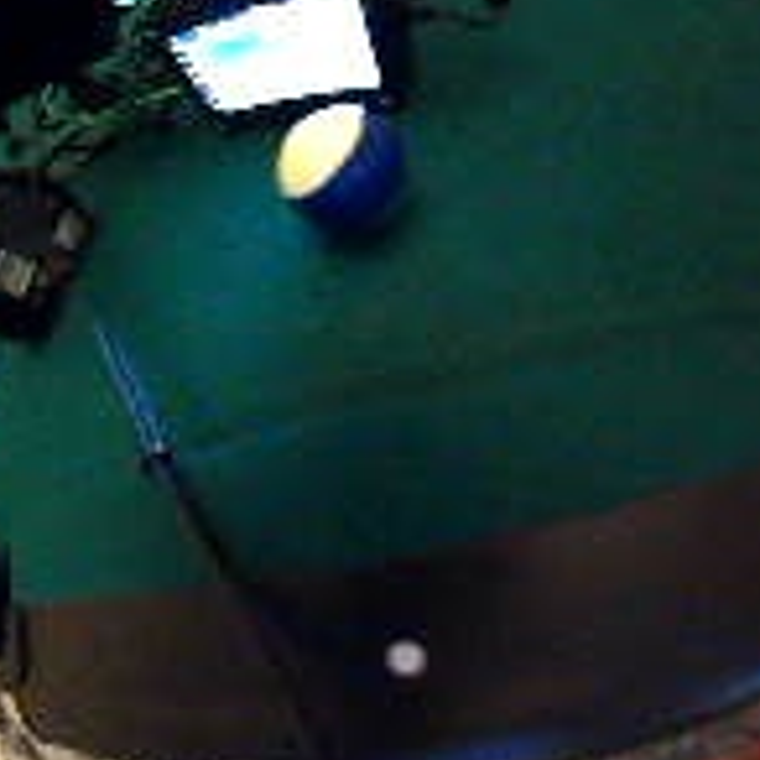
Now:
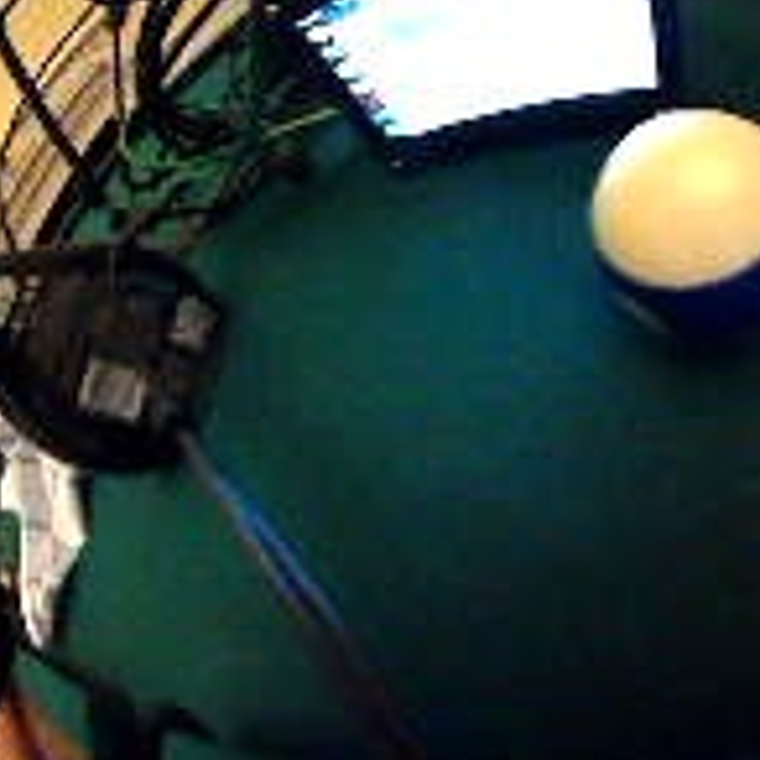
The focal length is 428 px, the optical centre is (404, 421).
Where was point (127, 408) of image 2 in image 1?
[18, 288]
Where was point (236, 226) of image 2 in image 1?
[111, 161]
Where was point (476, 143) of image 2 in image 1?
[270, 118]
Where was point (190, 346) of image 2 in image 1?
[64, 244]
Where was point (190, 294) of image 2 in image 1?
[69, 207]
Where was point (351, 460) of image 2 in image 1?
[155, 317]
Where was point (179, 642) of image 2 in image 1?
[31, 475]
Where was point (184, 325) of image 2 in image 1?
[62, 229]
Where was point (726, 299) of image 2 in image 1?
[316, 202]
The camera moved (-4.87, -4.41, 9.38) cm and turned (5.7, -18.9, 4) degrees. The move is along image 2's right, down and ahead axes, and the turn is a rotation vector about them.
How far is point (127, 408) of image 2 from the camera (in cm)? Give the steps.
Match in image 1: (18, 288)
Lens distortion: too large to triangulate
Estimated depth ≈ 18.0 cm
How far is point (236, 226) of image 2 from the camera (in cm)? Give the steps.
Match in image 1: (111, 161)
Lens distortion: too large to triangulate
Estimated depth ≈ 24.8 cm
